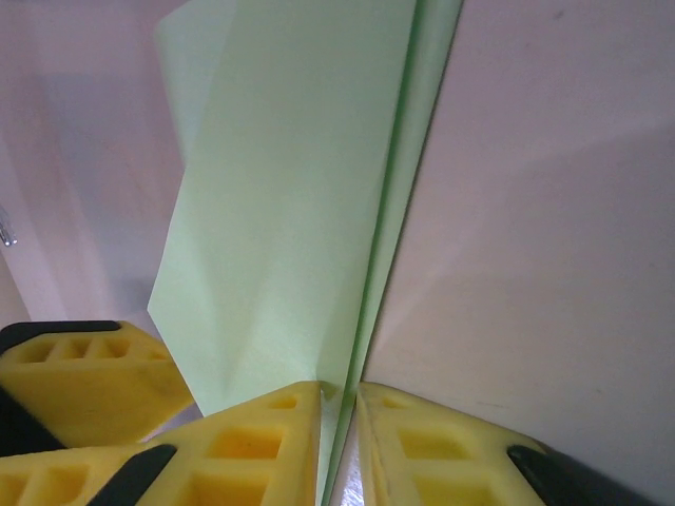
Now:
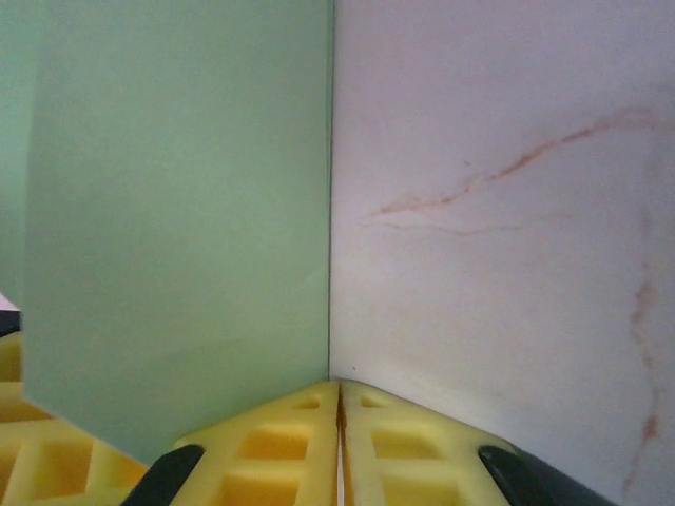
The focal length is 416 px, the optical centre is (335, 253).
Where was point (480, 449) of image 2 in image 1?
on the gripper
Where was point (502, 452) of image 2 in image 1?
on the gripper
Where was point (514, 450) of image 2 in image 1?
on the gripper
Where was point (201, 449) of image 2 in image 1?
on the gripper
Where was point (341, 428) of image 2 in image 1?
on the gripper
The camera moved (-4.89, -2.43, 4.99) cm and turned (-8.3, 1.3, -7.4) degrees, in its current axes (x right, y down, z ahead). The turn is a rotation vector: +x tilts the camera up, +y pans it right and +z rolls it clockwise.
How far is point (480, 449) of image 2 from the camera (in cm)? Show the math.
Match in image 1: it moves with the camera, so can't triangulate
Depth ≈ 6.3 cm
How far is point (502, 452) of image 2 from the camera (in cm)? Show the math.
Match in image 1: it moves with the camera, so can't triangulate
Depth ≈ 6.2 cm
